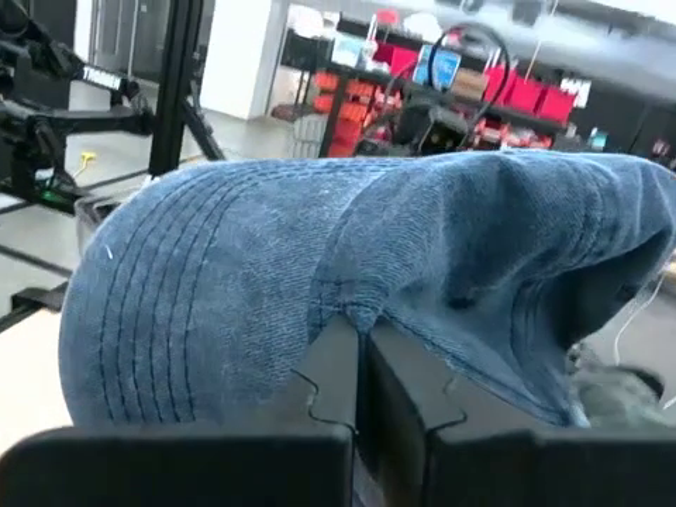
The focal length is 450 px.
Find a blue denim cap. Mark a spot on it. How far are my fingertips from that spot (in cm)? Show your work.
Where the fingertips would meet: pixel (355, 335), depth ≈ 10.9 cm
Blue denim cap: pixel (496, 247), depth ≈ 12.5 cm
Ahead = object depth - fingertip depth = 12.5 - 10.9 = 1.6 cm
Right of the fingertips ≈ 4.1 cm
Down from the fingertips ≈ -2.2 cm
Straight-line distance = √(ahead² + right² + down²) = √(1.6² + 4.1² + (-2.2)²) = 4.9 cm
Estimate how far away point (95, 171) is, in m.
3.41
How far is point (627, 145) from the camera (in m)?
3.94
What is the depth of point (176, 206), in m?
0.12
